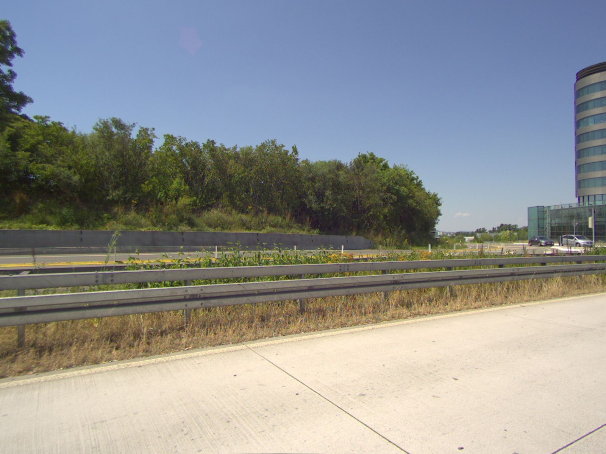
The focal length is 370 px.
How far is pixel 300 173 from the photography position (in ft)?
99.1

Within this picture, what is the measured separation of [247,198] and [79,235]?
11.7m

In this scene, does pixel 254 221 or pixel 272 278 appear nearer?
pixel 272 278

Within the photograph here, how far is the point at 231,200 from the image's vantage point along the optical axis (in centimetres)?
2631

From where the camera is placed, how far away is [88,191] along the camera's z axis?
2004cm

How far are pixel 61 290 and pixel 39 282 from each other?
4.58 feet

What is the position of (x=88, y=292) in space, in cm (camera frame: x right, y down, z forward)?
(-350, 103, 591)

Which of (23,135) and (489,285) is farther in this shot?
(23,135)

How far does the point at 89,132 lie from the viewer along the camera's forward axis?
21885 millimetres

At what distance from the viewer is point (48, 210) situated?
1818 centimetres

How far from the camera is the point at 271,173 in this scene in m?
30.6

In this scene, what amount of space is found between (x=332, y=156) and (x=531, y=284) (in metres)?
28.0

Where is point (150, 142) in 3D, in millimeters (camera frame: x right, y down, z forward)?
(-9869, -5286, 23608)

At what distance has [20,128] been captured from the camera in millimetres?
18153

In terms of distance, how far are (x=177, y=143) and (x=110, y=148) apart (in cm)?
463

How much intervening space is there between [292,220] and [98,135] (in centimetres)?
1427

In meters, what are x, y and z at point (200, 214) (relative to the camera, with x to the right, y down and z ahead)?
(-6.42, -0.76, 23.11)

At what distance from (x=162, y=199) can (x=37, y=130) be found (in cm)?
703

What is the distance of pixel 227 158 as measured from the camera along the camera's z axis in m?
29.0

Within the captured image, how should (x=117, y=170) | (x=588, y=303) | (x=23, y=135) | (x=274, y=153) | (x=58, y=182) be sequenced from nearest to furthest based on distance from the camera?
(x=588, y=303) → (x=23, y=135) → (x=58, y=182) → (x=117, y=170) → (x=274, y=153)

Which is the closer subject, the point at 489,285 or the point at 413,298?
the point at 413,298

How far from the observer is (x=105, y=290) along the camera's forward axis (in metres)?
5.59

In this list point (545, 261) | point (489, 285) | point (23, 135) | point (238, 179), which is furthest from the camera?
point (238, 179)
